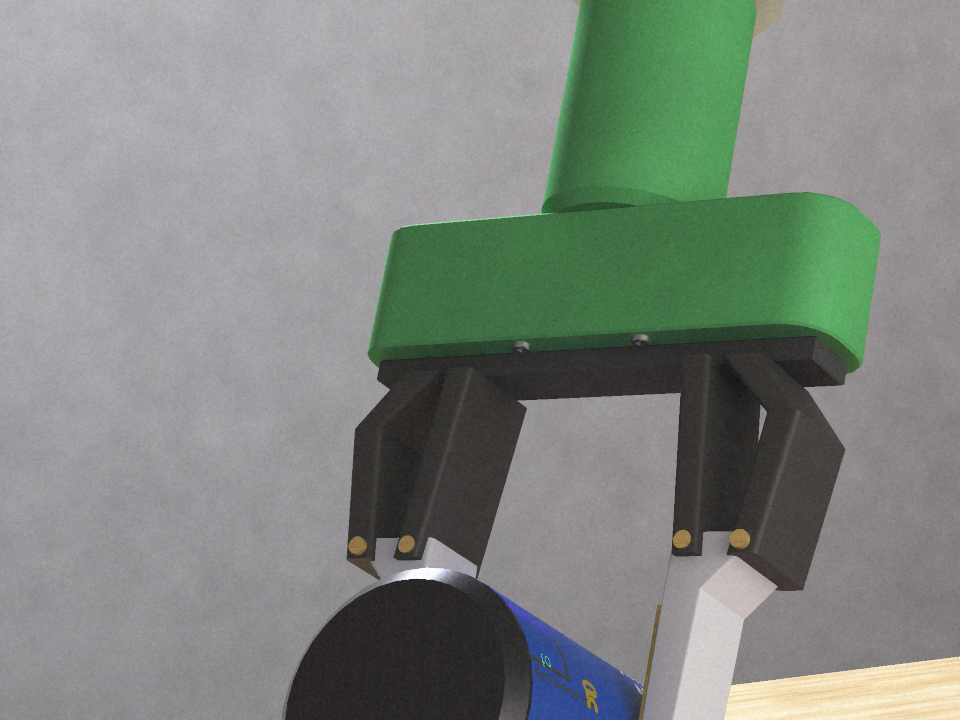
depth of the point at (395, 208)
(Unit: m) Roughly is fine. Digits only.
3.3
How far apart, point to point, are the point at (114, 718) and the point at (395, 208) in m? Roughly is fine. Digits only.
0.6
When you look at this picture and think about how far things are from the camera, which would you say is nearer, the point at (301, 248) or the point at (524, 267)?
point at (524, 267)
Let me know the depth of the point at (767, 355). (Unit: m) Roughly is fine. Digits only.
0.8
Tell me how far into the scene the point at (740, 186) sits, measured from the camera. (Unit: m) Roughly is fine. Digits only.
3.4
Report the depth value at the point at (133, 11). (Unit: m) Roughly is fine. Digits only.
3.1
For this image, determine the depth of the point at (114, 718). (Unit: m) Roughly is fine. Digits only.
3.3
